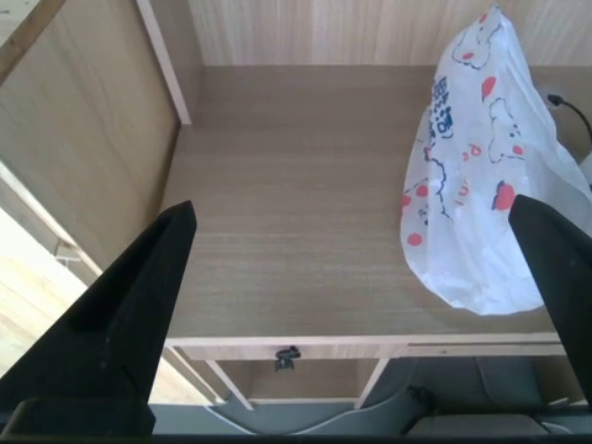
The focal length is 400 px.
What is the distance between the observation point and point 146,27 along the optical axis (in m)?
0.514

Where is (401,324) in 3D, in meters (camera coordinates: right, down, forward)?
(0.114, 0.112, 0.441)

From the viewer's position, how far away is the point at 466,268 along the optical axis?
1.380 feet

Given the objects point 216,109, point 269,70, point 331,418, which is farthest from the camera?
point 331,418

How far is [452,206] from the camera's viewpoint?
446 mm

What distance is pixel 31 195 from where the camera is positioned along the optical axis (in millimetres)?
333

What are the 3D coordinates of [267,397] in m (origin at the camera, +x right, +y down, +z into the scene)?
(-0.069, 0.413, 0.960)

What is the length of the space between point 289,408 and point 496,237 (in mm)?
834

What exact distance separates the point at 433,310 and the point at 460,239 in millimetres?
84

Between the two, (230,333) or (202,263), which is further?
(202,263)

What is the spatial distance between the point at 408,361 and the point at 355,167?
74.1 centimetres

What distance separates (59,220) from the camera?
1.216 feet

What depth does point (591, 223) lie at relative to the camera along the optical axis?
468mm

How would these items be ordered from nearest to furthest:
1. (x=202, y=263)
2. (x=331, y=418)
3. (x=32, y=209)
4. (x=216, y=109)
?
(x=32, y=209) → (x=202, y=263) → (x=216, y=109) → (x=331, y=418)

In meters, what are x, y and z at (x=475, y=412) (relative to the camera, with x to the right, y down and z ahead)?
(0.460, 0.491, 1.030)

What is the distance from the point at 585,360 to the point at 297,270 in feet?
1.308

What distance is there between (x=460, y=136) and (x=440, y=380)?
83.7cm

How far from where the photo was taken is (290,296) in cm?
46.4

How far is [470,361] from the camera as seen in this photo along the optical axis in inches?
43.43

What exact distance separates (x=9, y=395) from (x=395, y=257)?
45.3 cm

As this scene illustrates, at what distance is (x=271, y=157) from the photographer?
1.918ft

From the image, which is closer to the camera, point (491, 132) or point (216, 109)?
point (491, 132)

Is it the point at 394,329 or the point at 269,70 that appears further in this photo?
the point at 269,70
